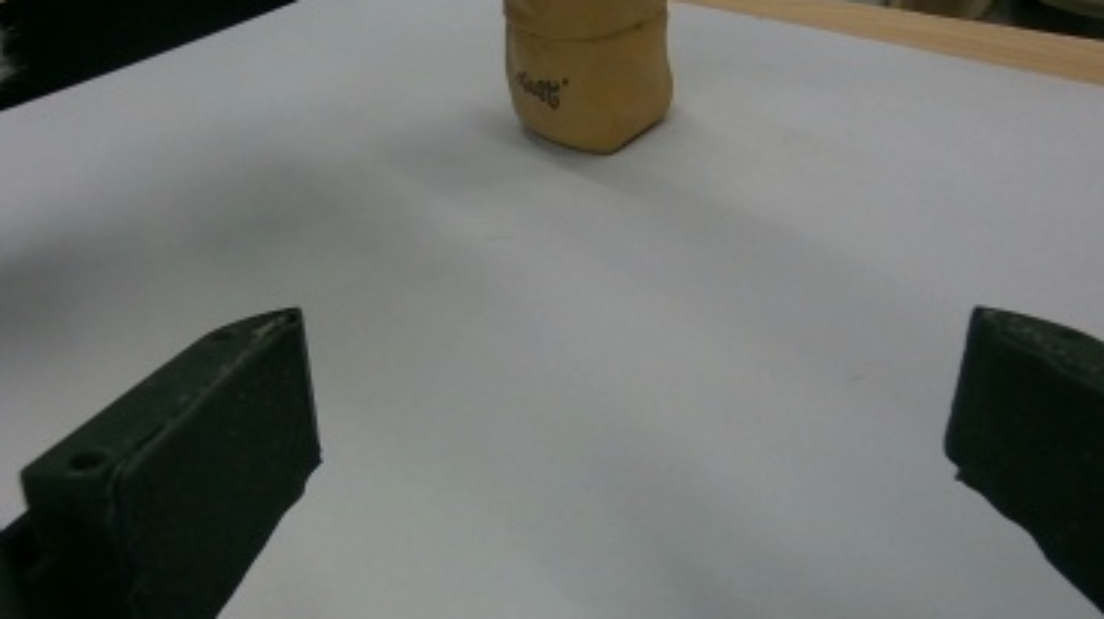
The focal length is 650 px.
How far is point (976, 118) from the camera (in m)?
0.295
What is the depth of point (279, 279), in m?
0.281
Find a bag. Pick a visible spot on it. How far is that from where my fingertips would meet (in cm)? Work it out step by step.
Where the fingertips would meet: at (621, 324), depth ≈ 11.2 cm
Bag: at (587, 40), depth ≈ 28.0 cm
Ahead = object depth - fingertip depth = 28.0 - 11.2 = 16.8 cm
Right of the fingertips ≈ -0.1 cm
Down from the fingertips ≈ -11.3 cm
Distance = sqrt(ahead^2 + right^2 + down^2) = sqrt(16.8^2 + (-0.1)^2 + (-11.3)^2) = 20.2 cm
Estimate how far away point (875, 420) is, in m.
0.187
